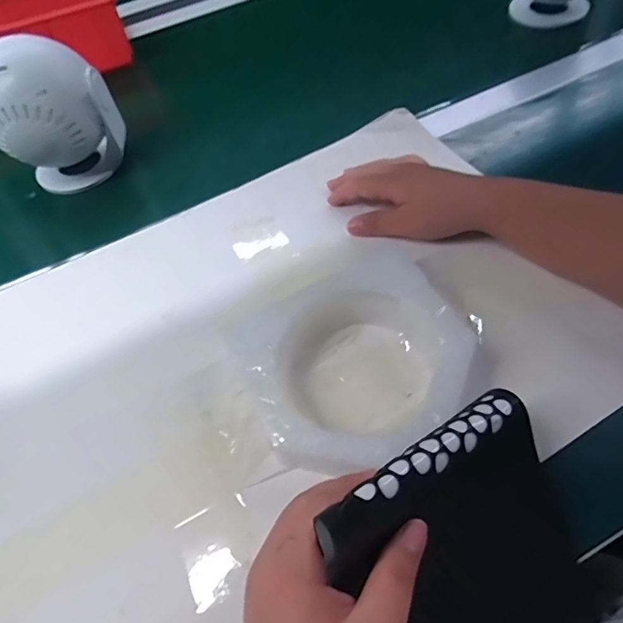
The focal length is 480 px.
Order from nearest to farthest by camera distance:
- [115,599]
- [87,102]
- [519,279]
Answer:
[115,599] → [519,279] → [87,102]

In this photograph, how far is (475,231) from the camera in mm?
381

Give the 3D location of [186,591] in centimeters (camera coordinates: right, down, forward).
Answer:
(-7.2, 16.0, 27.2)

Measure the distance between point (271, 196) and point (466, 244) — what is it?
0.607 feet

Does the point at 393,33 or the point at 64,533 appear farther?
the point at 393,33

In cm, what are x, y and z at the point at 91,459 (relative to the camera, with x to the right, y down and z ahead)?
(-15.3, 10.3, 33.0)

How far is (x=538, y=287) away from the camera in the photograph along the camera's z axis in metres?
0.36

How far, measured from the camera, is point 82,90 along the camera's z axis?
1.439 feet

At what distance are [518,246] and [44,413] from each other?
0.38 meters

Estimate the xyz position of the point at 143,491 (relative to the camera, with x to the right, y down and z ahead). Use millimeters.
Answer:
(-110, 118, 311)

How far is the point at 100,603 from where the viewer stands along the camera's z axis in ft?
0.90

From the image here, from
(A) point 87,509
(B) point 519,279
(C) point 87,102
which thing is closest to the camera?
(A) point 87,509

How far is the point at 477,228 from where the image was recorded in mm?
380

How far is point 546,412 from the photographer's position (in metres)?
0.31

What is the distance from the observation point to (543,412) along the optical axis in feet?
1.03

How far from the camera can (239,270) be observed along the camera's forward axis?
0.41 metres

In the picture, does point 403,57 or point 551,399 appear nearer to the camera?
point 551,399

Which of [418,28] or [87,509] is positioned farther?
[418,28]

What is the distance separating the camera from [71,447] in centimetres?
33.7

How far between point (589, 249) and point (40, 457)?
16.50 inches

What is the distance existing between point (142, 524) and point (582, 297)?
1.132ft

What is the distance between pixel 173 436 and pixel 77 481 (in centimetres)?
6.8

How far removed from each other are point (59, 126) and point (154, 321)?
0.21 meters
